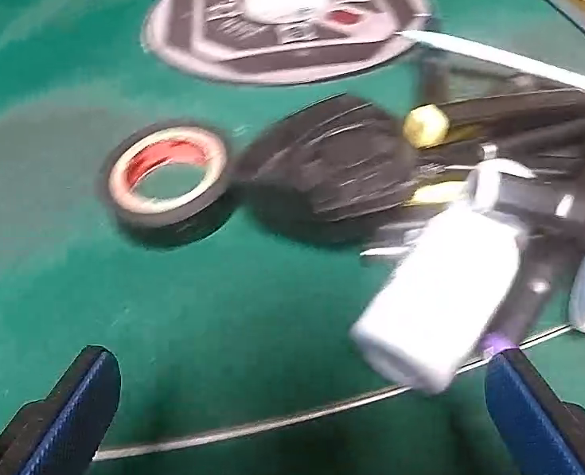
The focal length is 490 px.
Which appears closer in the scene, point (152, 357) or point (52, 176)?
point (152, 357)

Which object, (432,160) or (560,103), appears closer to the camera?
(432,160)

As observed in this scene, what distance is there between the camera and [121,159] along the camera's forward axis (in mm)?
201

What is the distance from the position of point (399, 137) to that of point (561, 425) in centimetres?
11.6

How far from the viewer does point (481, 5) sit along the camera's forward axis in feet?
0.99

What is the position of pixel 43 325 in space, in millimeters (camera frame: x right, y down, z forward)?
(-97, 35, 172)

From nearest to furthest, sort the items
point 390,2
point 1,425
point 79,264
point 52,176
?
point 1,425
point 79,264
point 52,176
point 390,2

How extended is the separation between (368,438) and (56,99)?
0.25 m

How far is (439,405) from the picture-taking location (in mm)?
147

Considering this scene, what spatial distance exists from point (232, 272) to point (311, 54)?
0.15 m

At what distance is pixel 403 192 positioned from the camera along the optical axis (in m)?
0.16

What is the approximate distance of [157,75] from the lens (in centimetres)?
26.4

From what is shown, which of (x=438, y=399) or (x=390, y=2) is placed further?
(x=390, y=2)

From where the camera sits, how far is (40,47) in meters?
0.30

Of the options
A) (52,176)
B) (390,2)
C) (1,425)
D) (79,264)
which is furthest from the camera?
(390,2)

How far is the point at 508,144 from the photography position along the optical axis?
184 millimetres

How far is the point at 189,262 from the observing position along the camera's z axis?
18.6cm

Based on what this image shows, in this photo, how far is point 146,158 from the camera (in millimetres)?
209

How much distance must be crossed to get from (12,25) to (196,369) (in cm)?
34.7

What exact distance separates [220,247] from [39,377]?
0.09m

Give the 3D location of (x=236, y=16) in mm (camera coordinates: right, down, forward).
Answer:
(-37, -146, 299)

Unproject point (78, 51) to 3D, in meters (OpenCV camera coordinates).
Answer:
(-0.145, -0.124, 0.290)

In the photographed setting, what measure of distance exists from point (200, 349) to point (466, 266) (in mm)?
92
